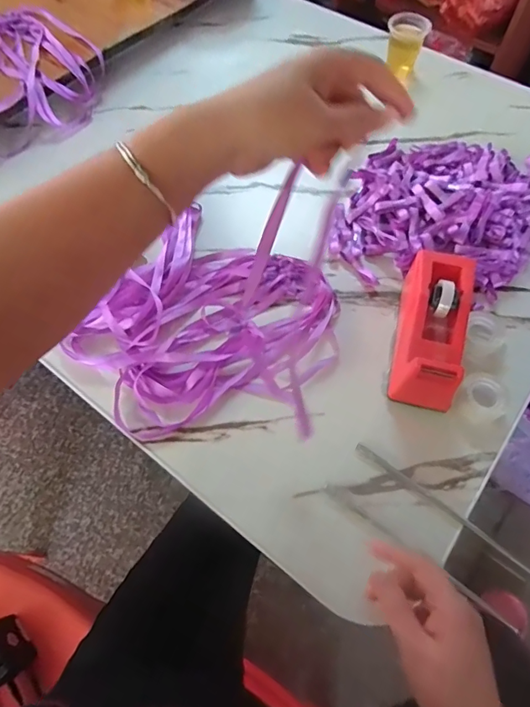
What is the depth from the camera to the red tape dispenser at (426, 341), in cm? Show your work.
Edges: (447, 253), (422, 408)
Actual size parallel to the image plane: about 15.8 cm
Apparent size = sqrt((447 - 422)^2 + (408 - 253)^2) = 157 px
Focal length: about 440 px
Depth = focal length * actual size / apparent size = 440 * 15.8 / 157 = 44.3 cm
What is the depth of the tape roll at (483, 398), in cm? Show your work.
Edges: (483, 374), (483, 423)
Actual size parallel to the image plane: about 4.8 cm
Apparent size = 423 - 374 = 49 px
Depth = focal length * actual size / apparent size = 440 * 4.8 / 49 = 43.1 cm
